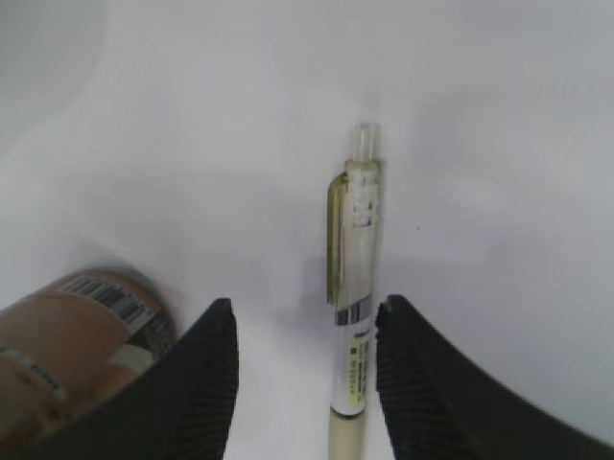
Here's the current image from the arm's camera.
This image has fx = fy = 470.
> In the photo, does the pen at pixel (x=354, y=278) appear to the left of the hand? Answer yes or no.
no
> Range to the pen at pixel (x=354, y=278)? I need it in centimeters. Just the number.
14.5
